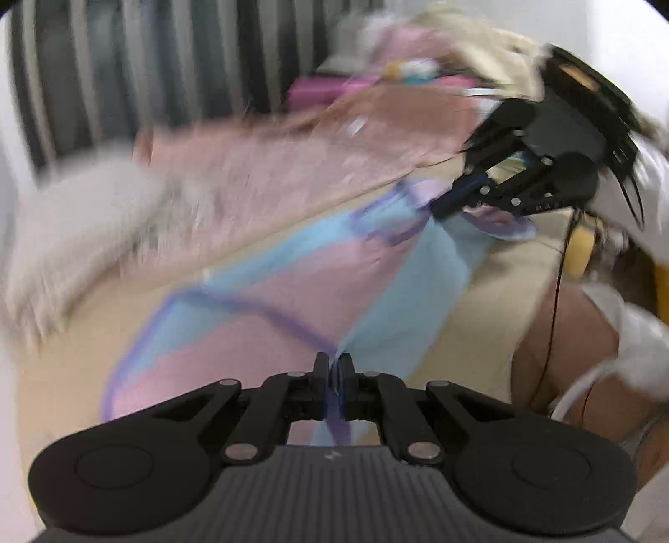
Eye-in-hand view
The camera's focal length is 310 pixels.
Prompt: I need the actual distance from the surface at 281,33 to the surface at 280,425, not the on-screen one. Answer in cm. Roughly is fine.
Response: 104 cm

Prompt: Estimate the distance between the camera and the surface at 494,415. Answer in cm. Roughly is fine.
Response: 7 cm

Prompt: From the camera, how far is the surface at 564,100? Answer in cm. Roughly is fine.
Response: 18 cm

